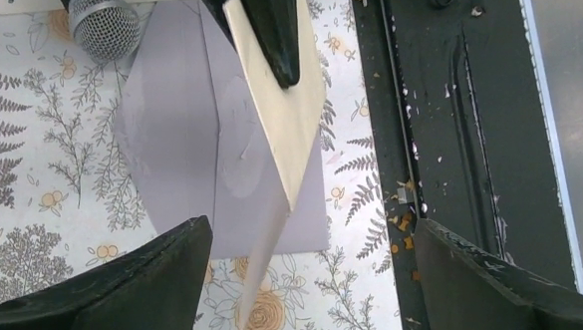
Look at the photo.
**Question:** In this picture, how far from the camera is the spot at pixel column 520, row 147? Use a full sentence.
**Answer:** Relative to the camera, the spot at pixel column 520, row 147 sits at a depth of 14.1 inches.

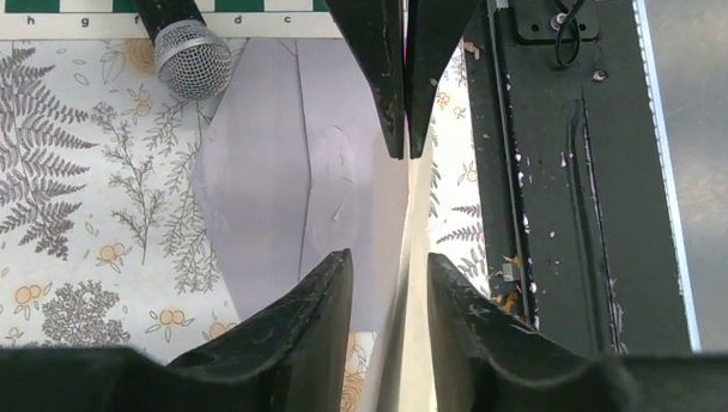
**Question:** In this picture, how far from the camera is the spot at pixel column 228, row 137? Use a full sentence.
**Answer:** Relative to the camera, the spot at pixel column 228, row 137 sits at a depth of 14.9 inches.

